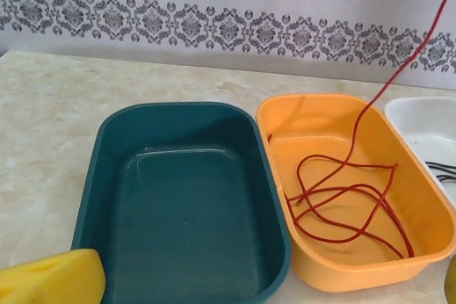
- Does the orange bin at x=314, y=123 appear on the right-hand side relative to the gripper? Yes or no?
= Yes.
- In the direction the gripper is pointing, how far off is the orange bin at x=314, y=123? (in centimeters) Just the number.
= 36.8
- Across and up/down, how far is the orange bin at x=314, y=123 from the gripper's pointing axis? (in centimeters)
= right by 5.4, then down by 11.1
